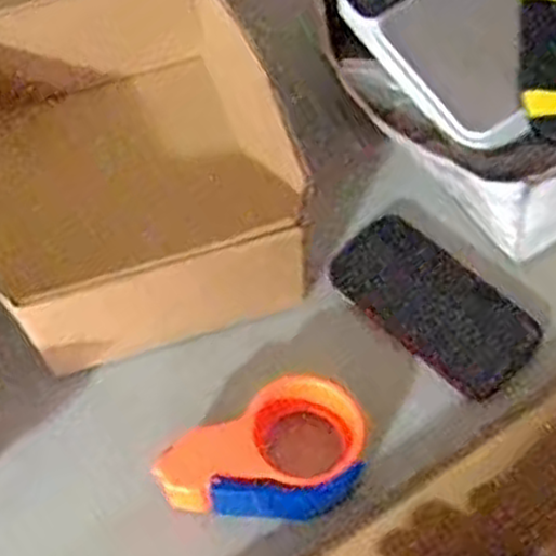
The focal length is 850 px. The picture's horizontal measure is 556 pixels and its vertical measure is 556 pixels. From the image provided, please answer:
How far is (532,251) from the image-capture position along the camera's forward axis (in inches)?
26.01

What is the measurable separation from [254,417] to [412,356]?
5.62 inches

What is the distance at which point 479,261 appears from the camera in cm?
69.3

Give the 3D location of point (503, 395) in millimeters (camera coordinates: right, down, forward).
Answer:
(167, 87, 629)

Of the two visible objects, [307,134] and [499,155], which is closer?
[499,155]

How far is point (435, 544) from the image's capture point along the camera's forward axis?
548 millimetres

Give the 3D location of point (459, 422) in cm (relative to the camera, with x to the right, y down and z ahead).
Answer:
(13.6, 10.8, 63.6)

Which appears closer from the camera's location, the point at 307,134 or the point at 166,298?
the point at 166,298

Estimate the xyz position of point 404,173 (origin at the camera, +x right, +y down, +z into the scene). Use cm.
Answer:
(10.4, -8.6, 70.4)

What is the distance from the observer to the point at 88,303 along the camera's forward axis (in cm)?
62.9

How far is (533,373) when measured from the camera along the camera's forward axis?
24.72 inches

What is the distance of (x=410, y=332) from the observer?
2.126 ft

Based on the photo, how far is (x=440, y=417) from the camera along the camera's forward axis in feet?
2.101

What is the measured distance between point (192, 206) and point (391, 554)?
35.1cm

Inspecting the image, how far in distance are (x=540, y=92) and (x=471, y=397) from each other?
0.229 metres

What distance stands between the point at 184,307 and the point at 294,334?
89 mm

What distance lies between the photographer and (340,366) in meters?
0.662

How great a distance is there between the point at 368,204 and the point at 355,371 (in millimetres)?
157

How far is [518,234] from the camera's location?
655 mm

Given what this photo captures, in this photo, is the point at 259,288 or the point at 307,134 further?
the point at 307,134

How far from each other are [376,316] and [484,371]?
0.294 ft
